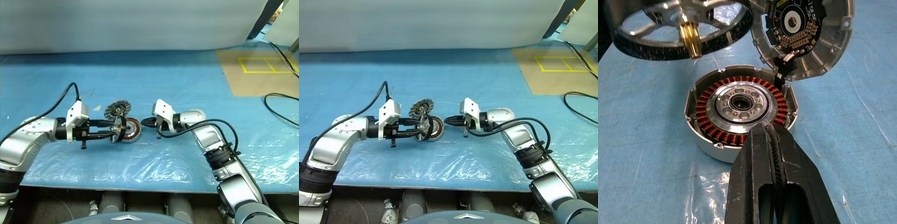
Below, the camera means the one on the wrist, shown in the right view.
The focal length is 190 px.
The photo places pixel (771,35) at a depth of 162 millimetres.
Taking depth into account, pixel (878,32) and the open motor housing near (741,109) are 299 millimetres apart.
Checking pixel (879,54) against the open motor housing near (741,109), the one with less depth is the open motor housing near (741,109).
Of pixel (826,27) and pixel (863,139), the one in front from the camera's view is pixel (826,27).
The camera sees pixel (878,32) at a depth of 300 millimetres.
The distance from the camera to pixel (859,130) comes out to 177 millimetres.
